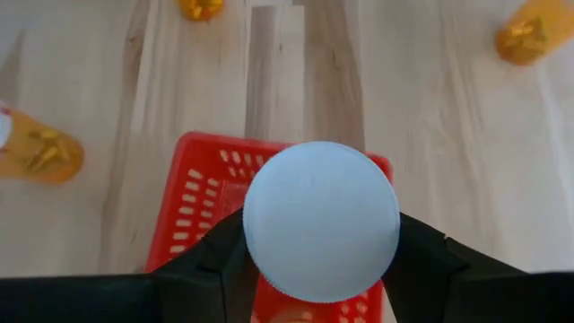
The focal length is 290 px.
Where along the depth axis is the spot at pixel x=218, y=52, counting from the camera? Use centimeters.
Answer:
23.4 centimeters
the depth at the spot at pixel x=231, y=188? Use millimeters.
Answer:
202 millimeters
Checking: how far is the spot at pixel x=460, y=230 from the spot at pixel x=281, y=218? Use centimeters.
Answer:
16.6 centimeters
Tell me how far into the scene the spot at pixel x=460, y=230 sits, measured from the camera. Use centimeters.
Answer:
19.6 centimeters
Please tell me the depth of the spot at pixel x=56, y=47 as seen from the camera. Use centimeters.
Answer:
24.0 centimeters
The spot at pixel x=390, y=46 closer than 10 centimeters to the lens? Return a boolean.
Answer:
false
